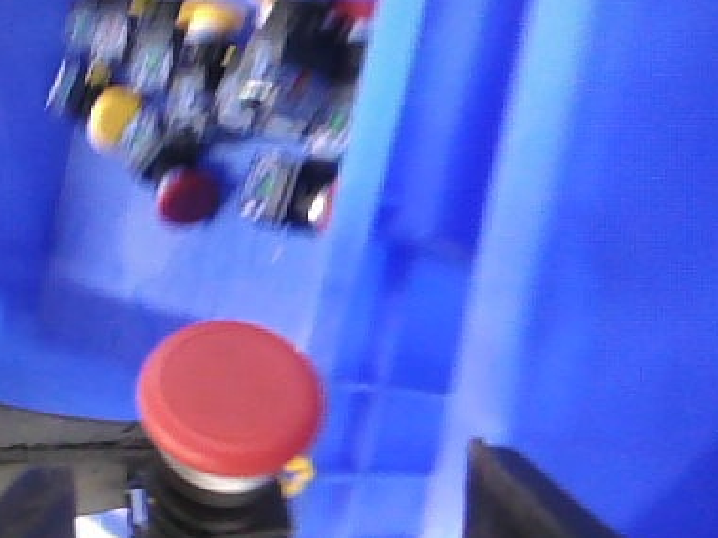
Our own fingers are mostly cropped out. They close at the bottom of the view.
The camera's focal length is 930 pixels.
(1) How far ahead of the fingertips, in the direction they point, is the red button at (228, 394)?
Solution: 6.9 cm
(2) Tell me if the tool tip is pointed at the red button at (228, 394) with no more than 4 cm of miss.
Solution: Yes
